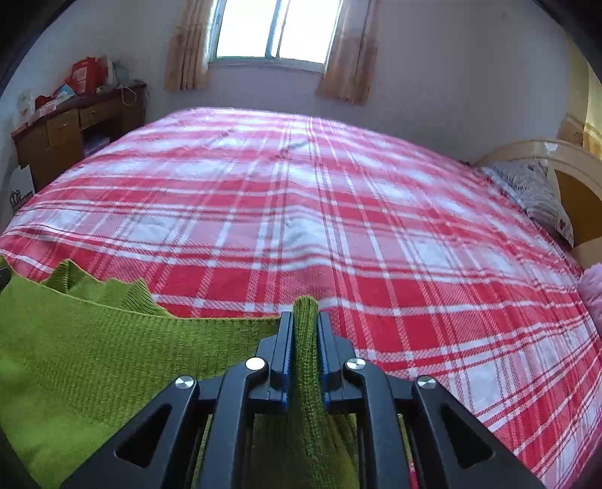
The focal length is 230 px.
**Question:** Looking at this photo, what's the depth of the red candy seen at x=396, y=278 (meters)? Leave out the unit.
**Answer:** Can't see any red candy

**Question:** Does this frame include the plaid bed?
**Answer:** Yes

